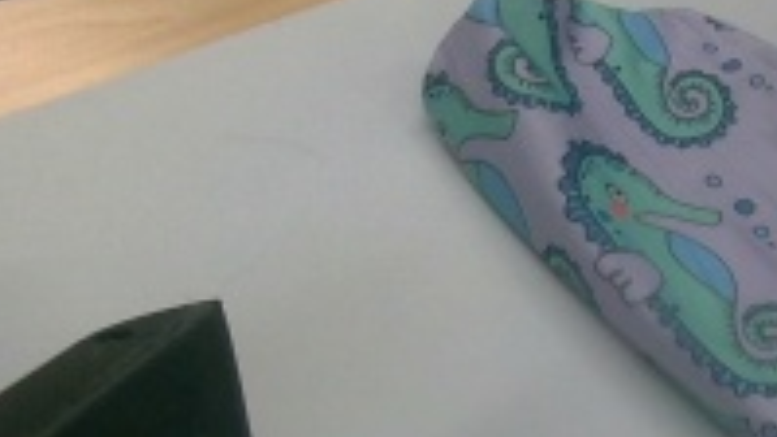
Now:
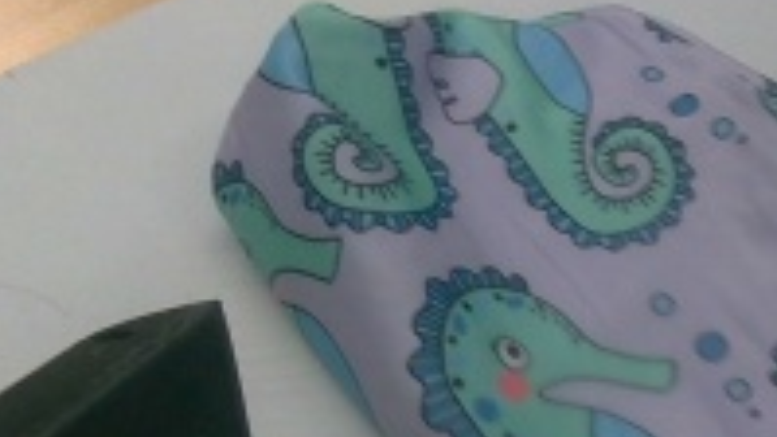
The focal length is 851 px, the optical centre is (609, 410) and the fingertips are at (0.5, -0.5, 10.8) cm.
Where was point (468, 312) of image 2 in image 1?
[592, 164]
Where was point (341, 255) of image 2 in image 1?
[517, 121]
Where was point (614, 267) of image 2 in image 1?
[682, 157]
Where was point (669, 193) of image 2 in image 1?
[719, 118]
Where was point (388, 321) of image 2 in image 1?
[545, 159]
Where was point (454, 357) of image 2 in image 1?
[585, 184]
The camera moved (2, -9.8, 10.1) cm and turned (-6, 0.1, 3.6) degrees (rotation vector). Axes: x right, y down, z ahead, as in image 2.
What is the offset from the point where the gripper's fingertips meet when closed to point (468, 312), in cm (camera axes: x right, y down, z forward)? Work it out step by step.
In image 1: (592, 164)
Lens distortion: small
With the camera's turn undone = (592, 164) rotated by (6, -0.1, -3.6) degrees = (571, 66)
Parallax in y = 66 − 312 = -246 px
Pixels from centre = 66 − 410 = -344 px
Depth = (focal length × move down − pixels from centre × move ahead) / parallax = (851 × (-9.8) − (-344) × 10.1) / (-246) = (-8339.8 − (-3474.4)) / (-246) = -4865.4 / (-246) = 19.8 cm
Right of the camera = (x − centre x) × depth / focal length = (468 − 609) × 19.8 / 851 = -3.3 cm
Down from the camera = (y − centre y) × depth / focal length = (312 − 410) × 19.8 / 851 = -2.3 cm
From the fingertips = (right, down, depth) − fingertips = (-3.3, -2.3, 19.8) − (0.5, -0.5, 10.8) = (-3.8, -1.8, 9.0) cm
If I closed now, would that point be between the fingertips? no
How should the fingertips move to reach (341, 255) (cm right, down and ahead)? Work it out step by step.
In image 1: (517, 121)
Lens distortion: small
With the camera's turn undone = (517, 121) rotated by (6, -0.1, -3.6) degrees = (490, 24)
Parallax in y = 24 − 255 = -231 px
Pixels from centre = 24 − 410 = -386 px
Depth = (focal length × move down − pixels from centre × move ahead) / parallax = (851 × (-9.8) − (-386) × 10.1) / (-231) = (-8339.8 − (-3898.6)) / (-231) = -4441.2 / (-231) = 19.2 cm
Right of the camera = (x − centre x) × depth / focal length = (341 − 609) × 19.2 / 851 = -6.0 cm
Down from the camera = (y − centre y) × depth / focal length = (255 − 410) × 19.2 / 851 = -3.5 cm
From the fingertips = (right, down, depth) − fingertips = (-6.0, -3.5, 19.2) − (0.5, -0.5, 10.8) = (-6.5, -3.0, 8.4) cm
If I closed now, would that point be between the fingertips? no
